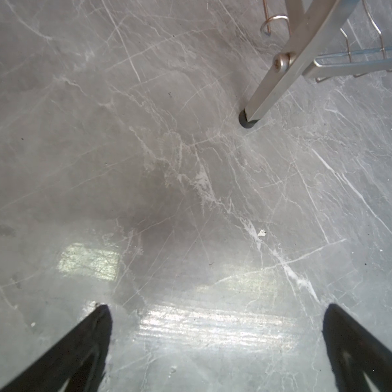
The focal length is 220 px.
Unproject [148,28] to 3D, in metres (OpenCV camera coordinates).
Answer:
(-0.038, -0.129, 0.183)

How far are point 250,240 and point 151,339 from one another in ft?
0.354

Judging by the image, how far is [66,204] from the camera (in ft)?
0.567

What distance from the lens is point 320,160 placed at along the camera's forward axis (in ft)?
0.665

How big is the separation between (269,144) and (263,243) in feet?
0.276

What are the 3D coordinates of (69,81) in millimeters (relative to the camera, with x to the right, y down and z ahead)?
(-94, -80, 175)

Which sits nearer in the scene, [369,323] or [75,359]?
[75,359]

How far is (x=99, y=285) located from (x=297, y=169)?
190mm

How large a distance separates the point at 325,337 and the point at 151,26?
0.229 metres

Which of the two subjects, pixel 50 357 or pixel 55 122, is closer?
pixel 50 357

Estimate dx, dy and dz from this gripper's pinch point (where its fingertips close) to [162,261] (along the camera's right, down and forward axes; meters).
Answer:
(-0.036, 0.000, 0.087)

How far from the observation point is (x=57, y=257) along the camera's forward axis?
0.562 feet

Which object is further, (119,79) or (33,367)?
(119,79)

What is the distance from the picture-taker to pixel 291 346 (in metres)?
0.194

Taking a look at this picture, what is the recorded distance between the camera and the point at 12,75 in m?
0.170

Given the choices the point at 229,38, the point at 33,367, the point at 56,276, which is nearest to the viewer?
the point at 33,367

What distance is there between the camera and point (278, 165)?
0.644 ft

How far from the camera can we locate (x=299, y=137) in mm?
200

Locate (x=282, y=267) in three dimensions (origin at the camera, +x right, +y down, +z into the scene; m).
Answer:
(0.080, 0.061, 0.195)

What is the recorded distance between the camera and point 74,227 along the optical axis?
17.3 cm

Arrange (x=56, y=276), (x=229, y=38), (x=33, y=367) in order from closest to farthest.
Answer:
(x=33, y=367) < (x=56, y=276) < (x=229, y=38)

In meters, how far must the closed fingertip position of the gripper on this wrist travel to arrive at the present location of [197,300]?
0.095

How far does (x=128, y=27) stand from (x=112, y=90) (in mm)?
51

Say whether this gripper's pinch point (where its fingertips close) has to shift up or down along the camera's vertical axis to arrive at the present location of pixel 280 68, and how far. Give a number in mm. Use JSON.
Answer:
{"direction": "up", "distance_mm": 113}

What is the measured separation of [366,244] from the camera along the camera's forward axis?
20.8 cm

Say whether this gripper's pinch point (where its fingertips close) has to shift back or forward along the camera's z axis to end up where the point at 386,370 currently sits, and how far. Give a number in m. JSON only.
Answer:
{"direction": "back", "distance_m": 0.035}

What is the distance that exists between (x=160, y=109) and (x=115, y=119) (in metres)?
0.035
